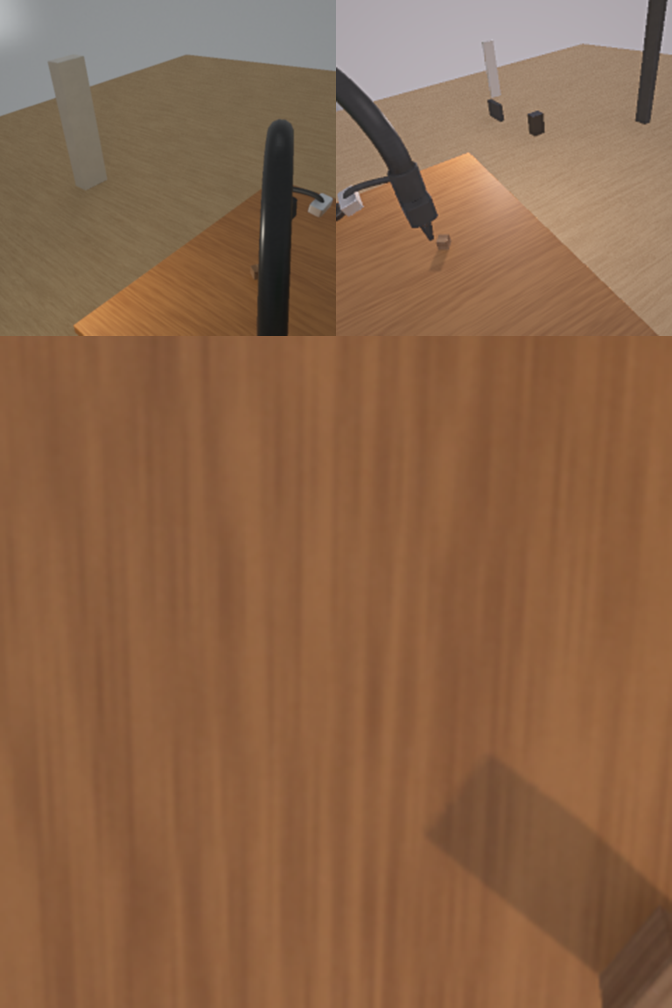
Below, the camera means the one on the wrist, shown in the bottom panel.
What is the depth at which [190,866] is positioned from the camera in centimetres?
28.2

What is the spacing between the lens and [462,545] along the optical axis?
0.245m

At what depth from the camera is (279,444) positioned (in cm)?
25.0

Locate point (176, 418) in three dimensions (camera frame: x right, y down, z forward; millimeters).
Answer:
(-40, -67, 254)

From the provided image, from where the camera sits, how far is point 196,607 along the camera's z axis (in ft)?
0.867

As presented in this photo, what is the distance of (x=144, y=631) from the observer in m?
0.269

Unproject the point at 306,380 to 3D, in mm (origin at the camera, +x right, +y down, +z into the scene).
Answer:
(-7, -76, 245)

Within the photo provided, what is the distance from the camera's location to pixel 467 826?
262 mm

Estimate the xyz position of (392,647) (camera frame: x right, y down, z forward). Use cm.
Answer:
(1.6, -0.7, 25.5)

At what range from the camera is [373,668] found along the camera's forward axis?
0.258 meters

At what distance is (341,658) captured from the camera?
25.9 cm

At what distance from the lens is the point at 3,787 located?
0.288 meters
